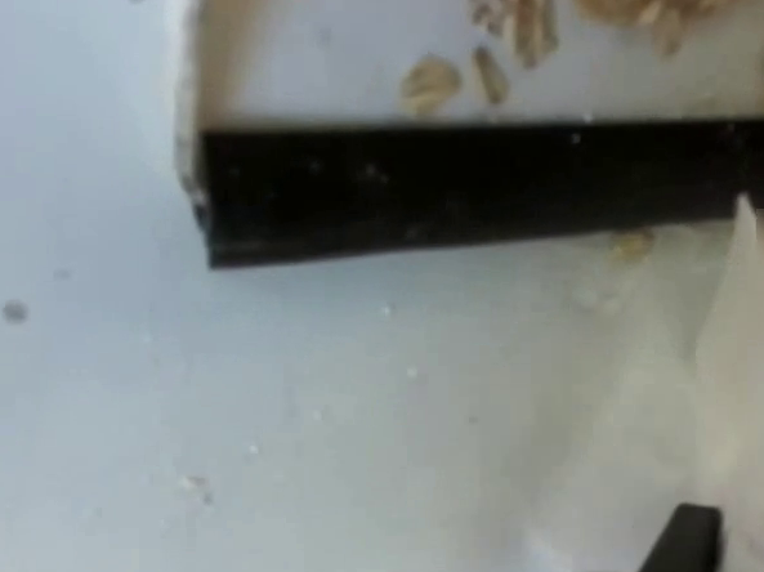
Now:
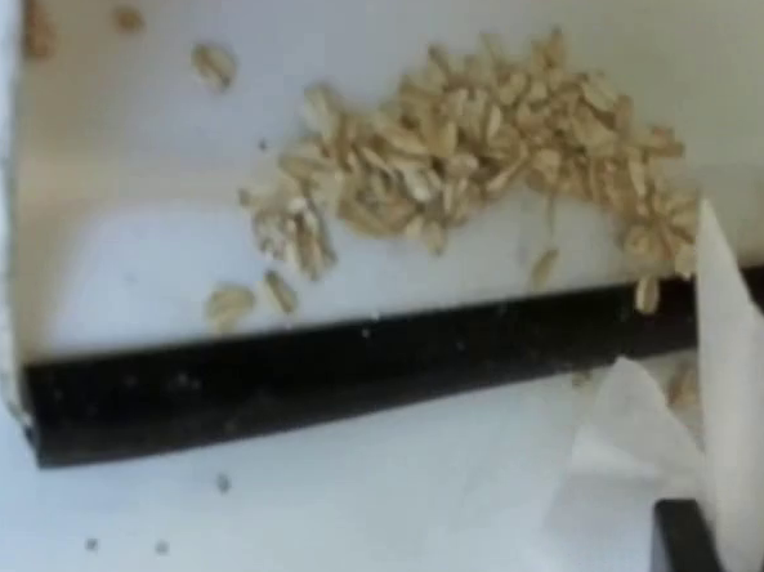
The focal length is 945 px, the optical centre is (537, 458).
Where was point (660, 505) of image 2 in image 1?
moved
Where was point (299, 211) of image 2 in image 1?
out of view
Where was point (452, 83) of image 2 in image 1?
out of view
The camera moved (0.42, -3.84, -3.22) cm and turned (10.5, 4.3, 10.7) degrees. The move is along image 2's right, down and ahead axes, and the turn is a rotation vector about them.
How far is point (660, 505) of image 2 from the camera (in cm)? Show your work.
In image 1: it moved, so can't triangulate
Depth ≈ 16.3 cm
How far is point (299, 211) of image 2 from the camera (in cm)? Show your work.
In image 1: out of view, so can't triangulate
Depth ≈ 14.8 cm
